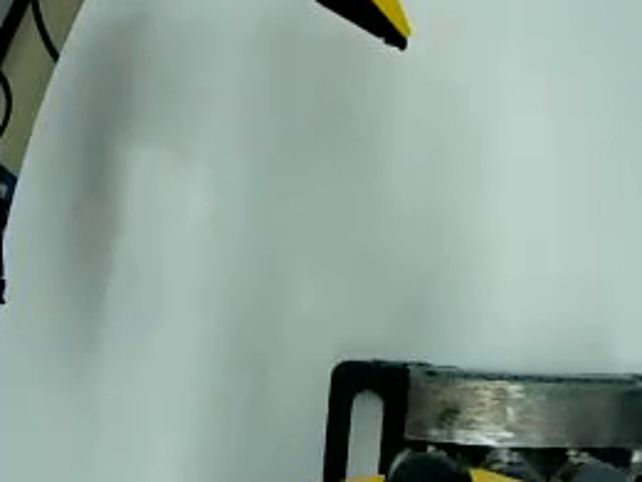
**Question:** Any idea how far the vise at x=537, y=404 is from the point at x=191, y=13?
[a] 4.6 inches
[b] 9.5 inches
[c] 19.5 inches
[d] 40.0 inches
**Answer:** b

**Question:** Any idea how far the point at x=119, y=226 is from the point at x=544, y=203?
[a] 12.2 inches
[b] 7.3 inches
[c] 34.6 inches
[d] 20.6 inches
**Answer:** b

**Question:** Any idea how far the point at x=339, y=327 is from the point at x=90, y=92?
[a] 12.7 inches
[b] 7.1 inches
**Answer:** b

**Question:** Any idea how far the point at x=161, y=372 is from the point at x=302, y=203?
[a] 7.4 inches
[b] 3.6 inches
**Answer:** b

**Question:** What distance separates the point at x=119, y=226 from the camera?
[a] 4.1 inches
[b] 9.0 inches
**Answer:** b

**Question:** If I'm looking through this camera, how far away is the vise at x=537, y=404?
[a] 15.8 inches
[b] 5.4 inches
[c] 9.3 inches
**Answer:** b

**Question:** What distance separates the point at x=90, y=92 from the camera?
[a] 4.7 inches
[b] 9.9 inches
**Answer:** b

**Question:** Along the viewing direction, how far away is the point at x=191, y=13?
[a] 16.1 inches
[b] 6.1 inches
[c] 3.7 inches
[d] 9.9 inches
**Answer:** d

